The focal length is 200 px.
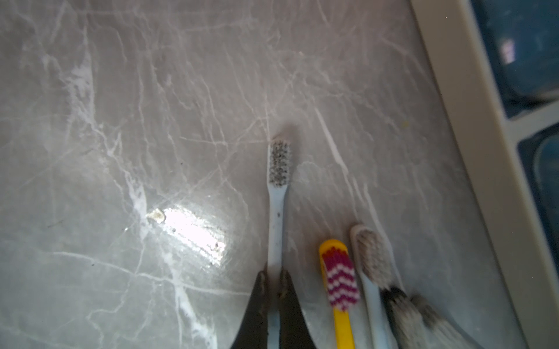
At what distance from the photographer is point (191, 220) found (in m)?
0.096

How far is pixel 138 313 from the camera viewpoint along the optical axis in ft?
0.330

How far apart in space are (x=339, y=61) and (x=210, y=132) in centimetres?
6.7

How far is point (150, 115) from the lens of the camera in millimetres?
93

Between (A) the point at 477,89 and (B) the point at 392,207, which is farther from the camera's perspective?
(B) the point at 392,207

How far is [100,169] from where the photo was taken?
9.6 centimetres

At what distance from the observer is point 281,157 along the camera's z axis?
9.3cm

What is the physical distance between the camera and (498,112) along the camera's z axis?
0.072 metres

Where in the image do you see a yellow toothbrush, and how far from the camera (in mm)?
(339, 278), 79 mm

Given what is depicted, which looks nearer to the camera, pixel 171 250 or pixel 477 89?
pixel 477 89

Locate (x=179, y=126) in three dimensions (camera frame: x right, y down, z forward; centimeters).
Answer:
(-4.5, -1.9, 9.3)

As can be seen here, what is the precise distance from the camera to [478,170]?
85 mm

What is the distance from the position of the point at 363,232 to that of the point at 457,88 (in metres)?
0.067

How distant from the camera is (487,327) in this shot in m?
0.096

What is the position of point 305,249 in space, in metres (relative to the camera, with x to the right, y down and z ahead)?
(0.016, 0.036, 0.096)

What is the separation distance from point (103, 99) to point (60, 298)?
0.323ft

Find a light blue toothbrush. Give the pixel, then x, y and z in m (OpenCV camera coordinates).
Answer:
(278, 181), at (0.003, 0.005, 0.094)
